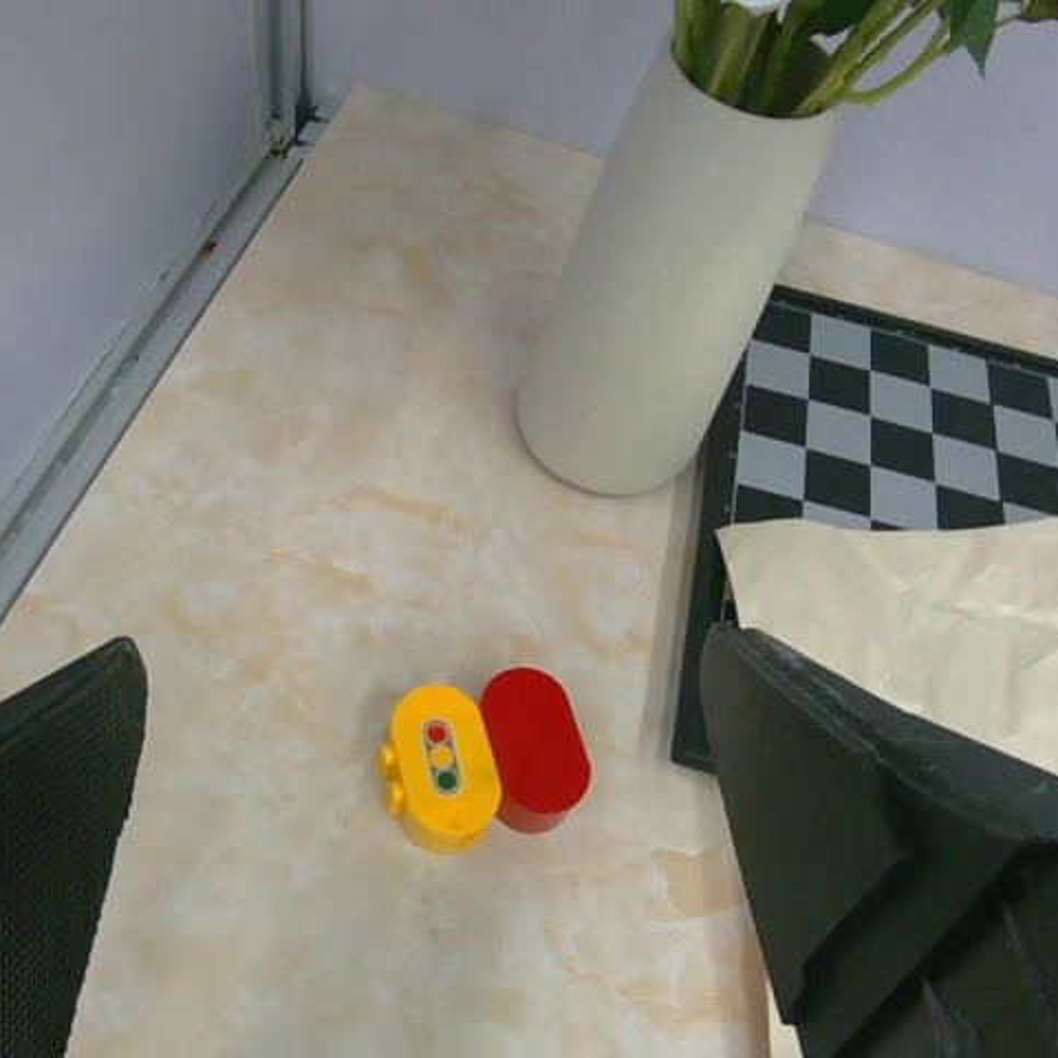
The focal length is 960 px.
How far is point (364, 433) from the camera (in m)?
0.506
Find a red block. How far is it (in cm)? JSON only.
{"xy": [536, 746], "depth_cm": 39.1}
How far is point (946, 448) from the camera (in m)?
0.518
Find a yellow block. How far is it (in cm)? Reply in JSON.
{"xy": [446, 763], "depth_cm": 38.3}
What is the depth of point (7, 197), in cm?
42.9
